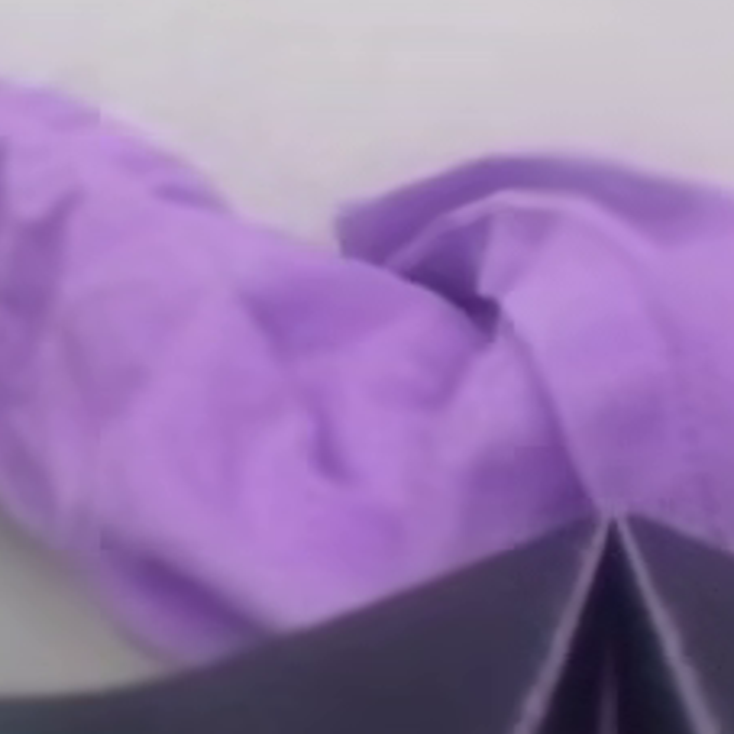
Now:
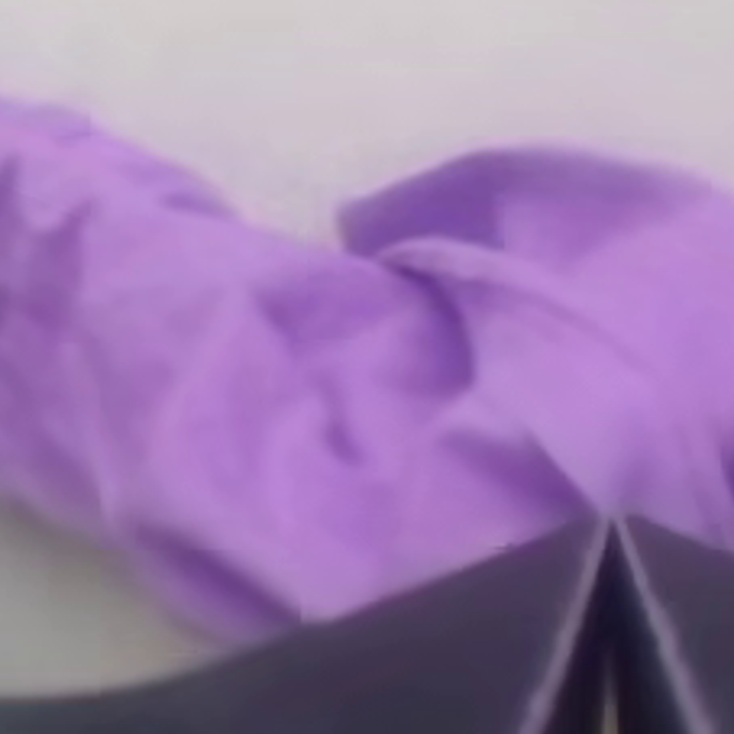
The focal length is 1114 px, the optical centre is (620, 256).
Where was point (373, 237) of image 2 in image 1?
[373, 241]
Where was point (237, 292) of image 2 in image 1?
[221, 293]
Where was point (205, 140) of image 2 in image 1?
[205, 133]
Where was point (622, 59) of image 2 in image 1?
[649, 63]
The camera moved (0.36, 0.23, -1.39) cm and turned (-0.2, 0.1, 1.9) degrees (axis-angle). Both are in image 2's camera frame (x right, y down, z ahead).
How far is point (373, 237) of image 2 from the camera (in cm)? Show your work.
In image 1: (373, 241)
Lens distortion: small
Without the rotation = (373, 241) rotated by (0.2, -0.1, -1.9) degrees = (371, 245)
Parallax in y = 245 - 237 = 8 px, too small to triangulate
Depth: about 21.0 cm
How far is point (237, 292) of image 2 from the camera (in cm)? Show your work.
In image 1: (221, 293)
Lens distortion: too large to triangulate
Depth: about 20.8 cm
